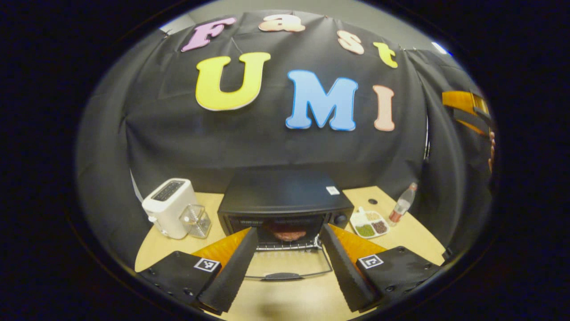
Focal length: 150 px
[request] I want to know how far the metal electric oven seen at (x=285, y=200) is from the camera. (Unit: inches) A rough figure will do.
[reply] 14 inches
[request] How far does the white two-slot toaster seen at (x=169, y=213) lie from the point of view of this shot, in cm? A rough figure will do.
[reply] 31 centimeters
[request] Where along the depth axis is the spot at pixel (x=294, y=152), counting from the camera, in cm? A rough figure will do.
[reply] 62 centimeters
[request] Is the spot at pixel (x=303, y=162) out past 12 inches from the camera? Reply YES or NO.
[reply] YES
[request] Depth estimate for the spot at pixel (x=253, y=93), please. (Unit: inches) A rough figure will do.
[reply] 20 inches
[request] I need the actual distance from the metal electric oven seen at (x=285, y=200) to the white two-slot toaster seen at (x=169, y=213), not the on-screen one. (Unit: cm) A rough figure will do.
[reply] 37 centimeters
